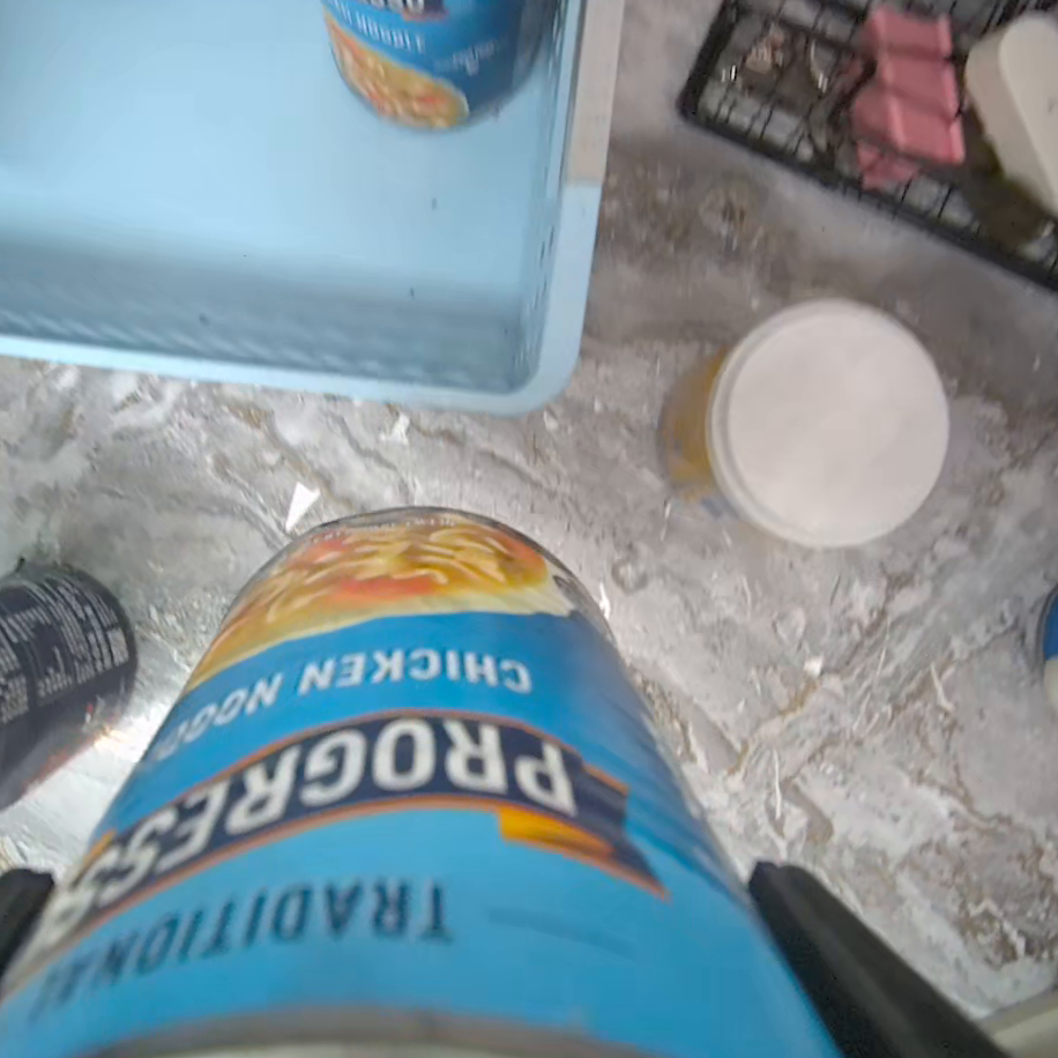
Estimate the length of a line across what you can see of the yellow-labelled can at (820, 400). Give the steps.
True size ≈ 6.9 cm
Opposite edges: (759, 530), (866, 304)
Size in pixels = √((866 - 759)² + (530 - 304)²) = 250 px
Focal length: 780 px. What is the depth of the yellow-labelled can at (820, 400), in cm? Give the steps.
Depth = focal length · true size / size in pixels = 780 · 6.9 / 250 = 21.5 cm
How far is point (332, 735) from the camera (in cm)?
7.4
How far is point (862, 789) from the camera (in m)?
0.29
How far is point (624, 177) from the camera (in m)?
0.31
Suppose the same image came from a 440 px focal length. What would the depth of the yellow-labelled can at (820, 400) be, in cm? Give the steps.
Depth = focal length · true size / size in pixels = 440 · 6.9 / 250 = 12.1 cm
